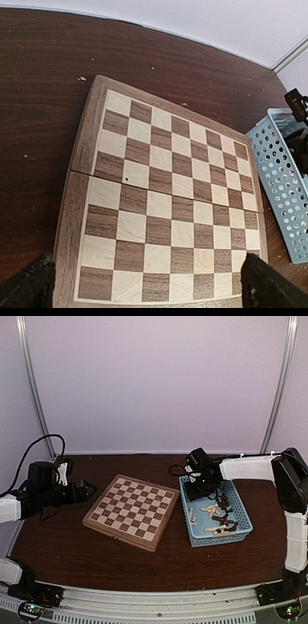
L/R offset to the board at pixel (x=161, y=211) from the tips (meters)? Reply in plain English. It's 0.013 m right.
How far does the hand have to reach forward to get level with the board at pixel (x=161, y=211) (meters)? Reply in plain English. Still 0.133 m.
